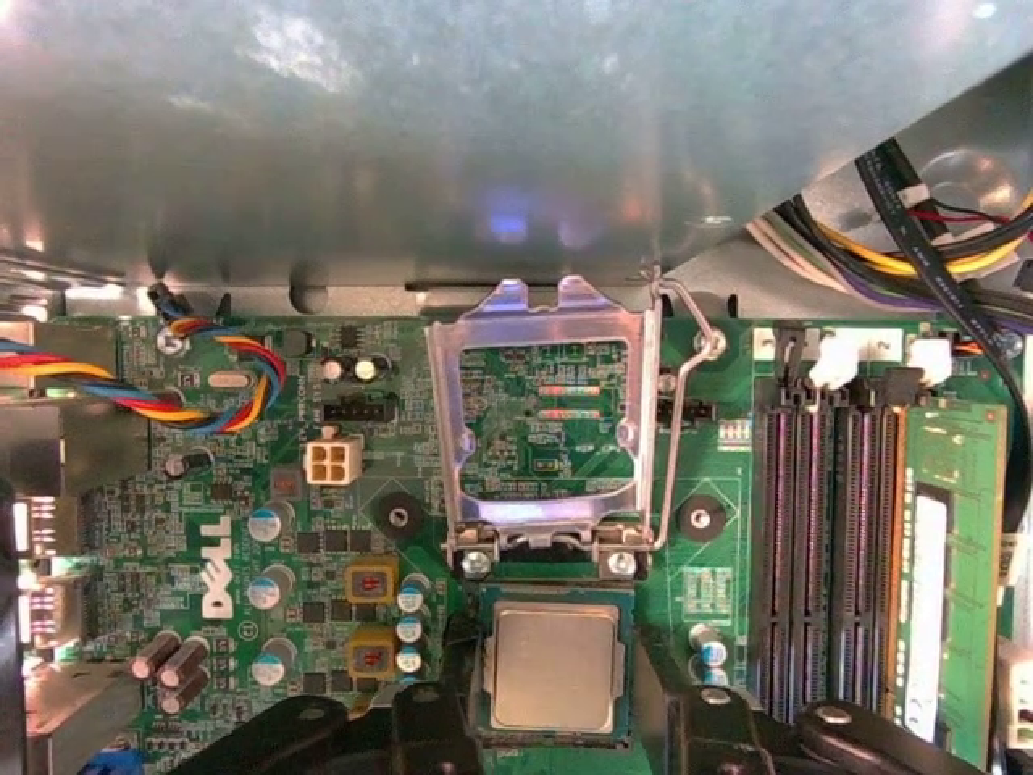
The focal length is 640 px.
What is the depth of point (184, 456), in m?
0.153
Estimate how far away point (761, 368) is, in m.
0.158
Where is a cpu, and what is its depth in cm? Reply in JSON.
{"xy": [557, 666], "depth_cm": 15.3}
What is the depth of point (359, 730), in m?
0.099
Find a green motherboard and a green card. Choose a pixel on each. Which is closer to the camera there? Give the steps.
Green motherboard: pixel (242, 515), depth ≈ 16.1 cm
Green card: pixel (951, 567), depth ≈ 13.2 cm
Depths: 13.2 < 16.1
Closer to the camera: green card
